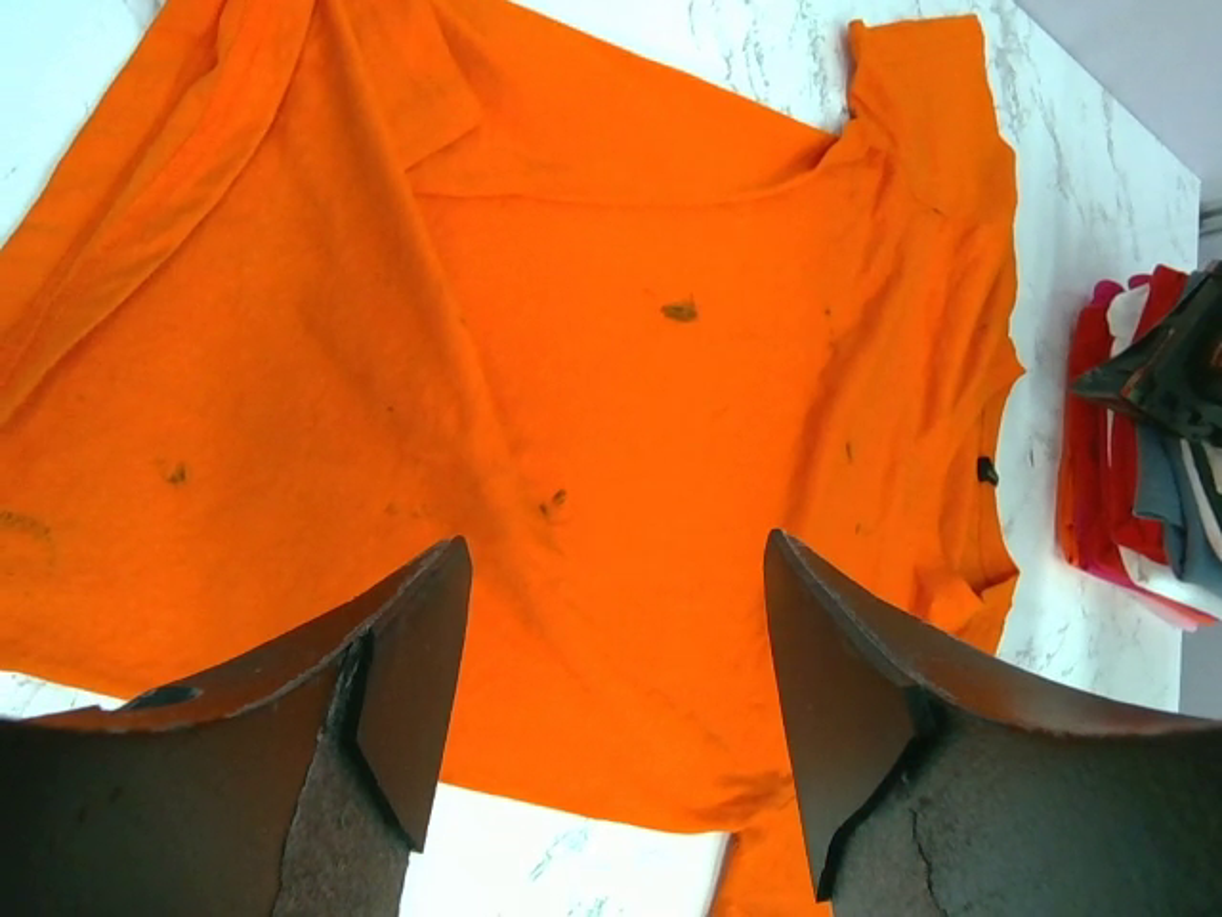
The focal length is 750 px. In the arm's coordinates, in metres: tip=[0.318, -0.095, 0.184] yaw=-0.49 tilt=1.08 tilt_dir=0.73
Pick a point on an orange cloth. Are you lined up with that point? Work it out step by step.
Orange cloth: pixel (371, 281)
Going straight down, the gripper lands at: (382, 546)
Error right in the image ≈ -0.009 m
Error up in the image ≈ 0.103 m
Image right, in the arm's axes = (cos(yaw), sin(yaw)) = (cos(-0.49), sin(-0.49)) = (0.882, -0.471)
Image up, in the arm's axes = (-sin(yaw), cos(yaw)) = (0.471, 0.882)
Move = error right × image right + error up × image up = -0.009 × (0.882, -0.471) + 0.103 × (0.471, 0.882) = (0.041, 0.095) m
Target = tip + move = (0.318, -0.095) + (0.041, 0.095) = (0.359, 0.000) m
Distance to move = √(0.041² + 0.095²) = 0.103 m
Lined up (within 0.02 m)? 0.103 ≥ 0.02, so no
